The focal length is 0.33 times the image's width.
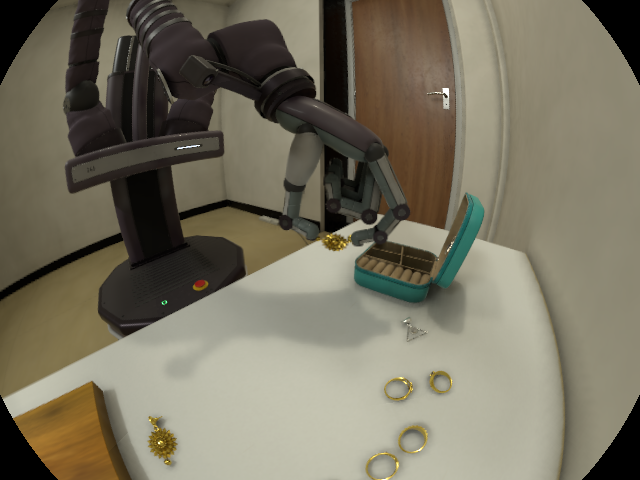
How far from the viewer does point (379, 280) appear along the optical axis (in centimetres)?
24.4

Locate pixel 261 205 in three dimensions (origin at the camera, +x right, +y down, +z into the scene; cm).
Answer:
(-55.0, -32.5, 194.8)

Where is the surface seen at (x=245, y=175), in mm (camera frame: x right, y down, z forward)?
(-740, -640, 1975)

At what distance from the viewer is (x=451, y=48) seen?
800mm

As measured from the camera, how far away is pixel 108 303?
40.1cm

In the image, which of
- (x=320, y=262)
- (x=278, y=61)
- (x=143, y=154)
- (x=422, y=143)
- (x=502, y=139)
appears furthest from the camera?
(x=422, y=143)

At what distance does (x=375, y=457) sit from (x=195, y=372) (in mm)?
157

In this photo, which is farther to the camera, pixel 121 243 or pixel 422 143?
pixel 121 243

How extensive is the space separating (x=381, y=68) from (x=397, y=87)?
8.00 inches

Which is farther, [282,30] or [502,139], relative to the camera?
[282,30]

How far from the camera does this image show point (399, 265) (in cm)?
26.2

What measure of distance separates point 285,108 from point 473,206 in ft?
0.639

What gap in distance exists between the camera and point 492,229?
76.6cm

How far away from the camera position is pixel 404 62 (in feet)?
3.384

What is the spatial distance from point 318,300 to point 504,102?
1.070 metres

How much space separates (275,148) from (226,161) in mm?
897

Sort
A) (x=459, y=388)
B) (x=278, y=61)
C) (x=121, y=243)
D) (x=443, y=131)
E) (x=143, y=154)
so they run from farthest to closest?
(x=121, y=243)
(x=443, y=131)
(x=143, y=154)
(x=278, y=61)
(x=459, y=388)

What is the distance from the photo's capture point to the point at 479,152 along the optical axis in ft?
2.475

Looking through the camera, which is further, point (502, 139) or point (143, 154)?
point (502, 139)

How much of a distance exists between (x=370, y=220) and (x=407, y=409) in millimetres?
167

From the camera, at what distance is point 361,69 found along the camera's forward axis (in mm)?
1237

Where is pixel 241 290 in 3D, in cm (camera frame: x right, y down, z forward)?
(-10.0, 6.5, 25.6)

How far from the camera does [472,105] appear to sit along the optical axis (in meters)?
0.686
